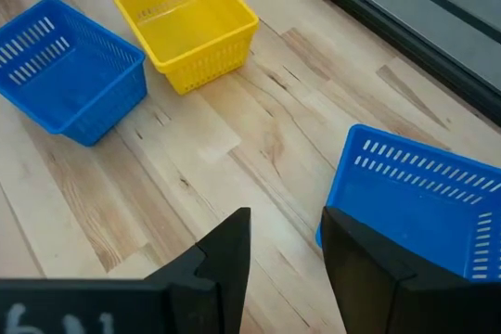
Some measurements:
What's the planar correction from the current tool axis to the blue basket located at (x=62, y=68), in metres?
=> left 0.249m, up 0.041m
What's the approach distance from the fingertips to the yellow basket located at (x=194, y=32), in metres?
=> 0.325m
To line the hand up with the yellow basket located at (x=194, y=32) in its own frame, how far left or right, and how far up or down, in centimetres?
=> left 9.1cm, up 8.1cm
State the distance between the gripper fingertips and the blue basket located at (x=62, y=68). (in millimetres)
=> 386mm
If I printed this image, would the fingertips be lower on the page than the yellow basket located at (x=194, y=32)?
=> yes
